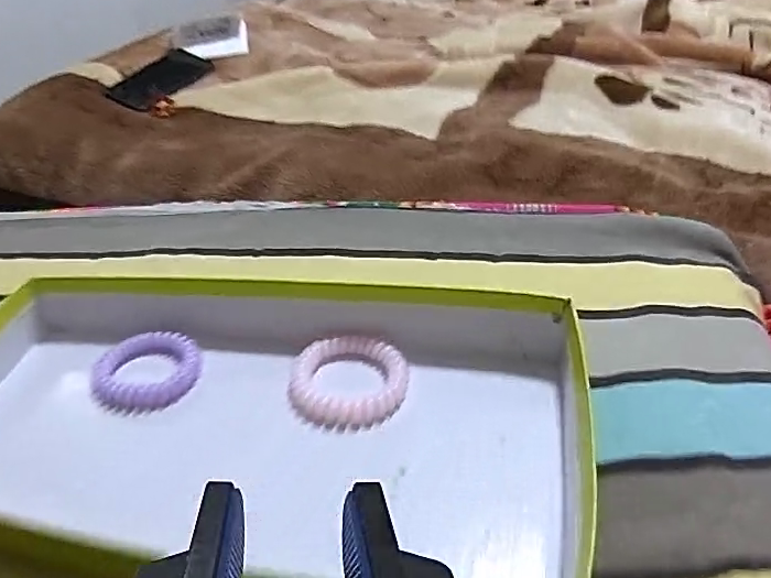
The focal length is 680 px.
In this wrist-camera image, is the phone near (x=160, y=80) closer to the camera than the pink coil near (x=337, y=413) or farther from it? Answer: Farther
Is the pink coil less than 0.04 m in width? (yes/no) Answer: No
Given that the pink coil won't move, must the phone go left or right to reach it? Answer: Right
